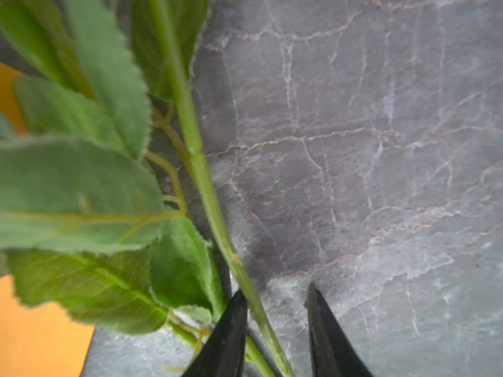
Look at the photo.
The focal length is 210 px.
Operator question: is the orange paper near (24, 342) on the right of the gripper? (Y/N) N
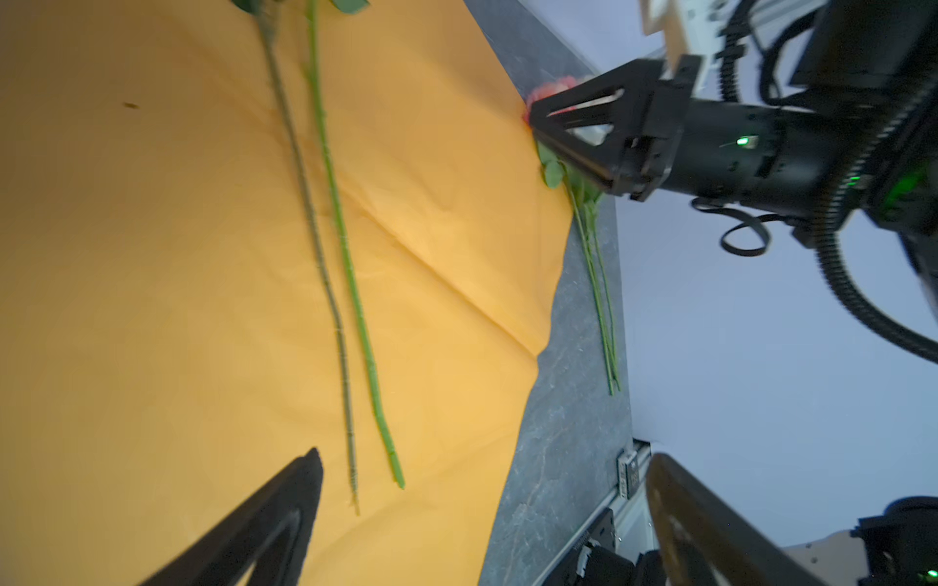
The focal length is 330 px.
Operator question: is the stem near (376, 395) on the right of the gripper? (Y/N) N
